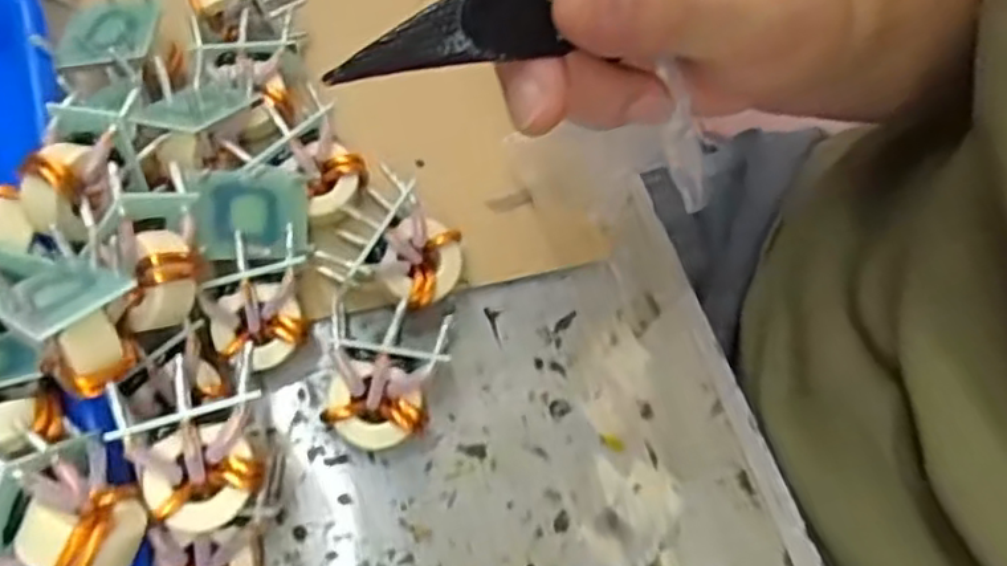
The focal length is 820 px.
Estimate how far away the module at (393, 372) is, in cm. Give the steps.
Edges: (397, 304), (397, 447)
Physical size ≈ 4.3 cm
Size in the image = 447 − 304 = 143 px
Distance = focal length × physical size / size in the image = 820 × 4.3 / 143 = 24.7 cm
